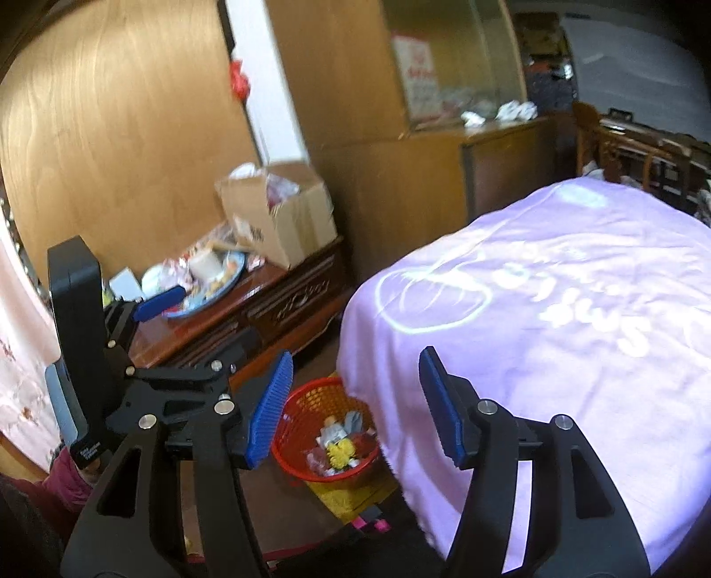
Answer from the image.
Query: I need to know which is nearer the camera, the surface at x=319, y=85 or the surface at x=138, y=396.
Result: The surface at x=138, y=396
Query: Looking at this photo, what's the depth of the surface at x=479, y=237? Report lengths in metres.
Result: Roughly 0.422 metres
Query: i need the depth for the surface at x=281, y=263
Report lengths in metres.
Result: Roughly 0.732 metres
